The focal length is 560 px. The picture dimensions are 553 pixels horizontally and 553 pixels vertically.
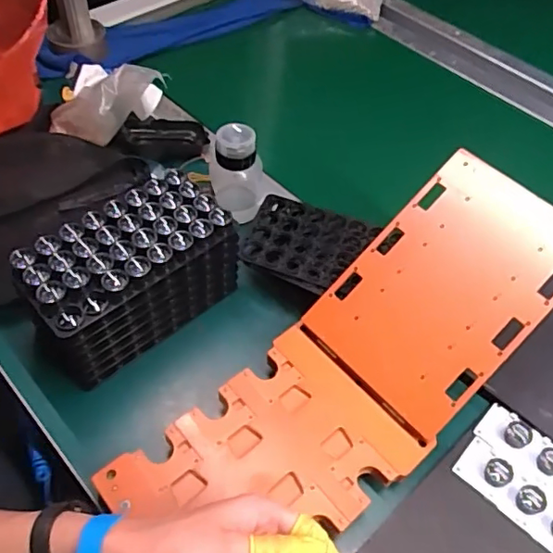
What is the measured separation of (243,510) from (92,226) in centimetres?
28.2

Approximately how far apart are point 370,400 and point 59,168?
45.5cm

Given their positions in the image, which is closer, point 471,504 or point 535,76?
point 471,504

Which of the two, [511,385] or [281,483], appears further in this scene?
[511,385]

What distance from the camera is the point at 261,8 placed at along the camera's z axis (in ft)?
3.155

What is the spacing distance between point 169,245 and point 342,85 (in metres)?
0.621

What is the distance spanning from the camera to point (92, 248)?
1.626ft

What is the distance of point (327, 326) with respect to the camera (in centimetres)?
53.9

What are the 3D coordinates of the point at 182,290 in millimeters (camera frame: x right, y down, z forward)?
(-91, 13, 543)

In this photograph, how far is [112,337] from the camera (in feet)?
1.687

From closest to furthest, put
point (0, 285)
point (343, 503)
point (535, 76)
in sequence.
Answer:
point (343, 503), point (0, 285), point (535, 76)

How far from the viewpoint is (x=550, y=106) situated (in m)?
0.883

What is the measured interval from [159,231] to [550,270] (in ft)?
1.157

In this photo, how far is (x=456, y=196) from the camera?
53.6 centimetres

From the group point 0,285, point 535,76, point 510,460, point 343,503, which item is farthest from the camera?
point 535,76

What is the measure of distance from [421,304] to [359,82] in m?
0.601

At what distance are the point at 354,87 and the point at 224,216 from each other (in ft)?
1.883

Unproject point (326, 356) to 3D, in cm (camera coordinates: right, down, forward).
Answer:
(4.8, 7.6, 53.4)

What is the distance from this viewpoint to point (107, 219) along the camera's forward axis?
1.699 ft

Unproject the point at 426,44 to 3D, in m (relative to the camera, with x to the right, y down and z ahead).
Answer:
(0.261, -0.403, 0.961)

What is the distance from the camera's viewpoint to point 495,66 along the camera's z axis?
3.030ft

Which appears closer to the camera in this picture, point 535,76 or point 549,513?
point 549,513

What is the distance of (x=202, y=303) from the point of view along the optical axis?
0.593 meters
